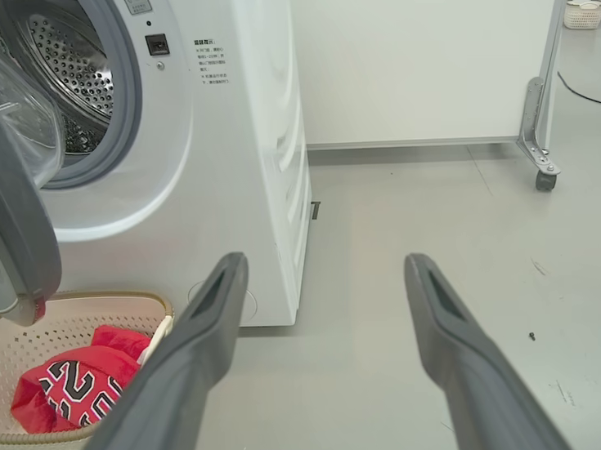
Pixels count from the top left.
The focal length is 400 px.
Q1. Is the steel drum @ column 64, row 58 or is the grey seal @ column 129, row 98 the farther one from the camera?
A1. That would be the steel drum.

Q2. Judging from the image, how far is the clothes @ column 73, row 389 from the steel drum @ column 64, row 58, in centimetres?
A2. approx 61.0 cm

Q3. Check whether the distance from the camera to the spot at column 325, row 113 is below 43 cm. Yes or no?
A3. No

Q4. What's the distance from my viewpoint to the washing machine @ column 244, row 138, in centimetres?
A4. 44.4 cm or so.

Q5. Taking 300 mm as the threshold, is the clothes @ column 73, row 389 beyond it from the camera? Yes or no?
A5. Yes

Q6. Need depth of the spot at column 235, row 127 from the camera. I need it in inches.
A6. Around 17.2 in.

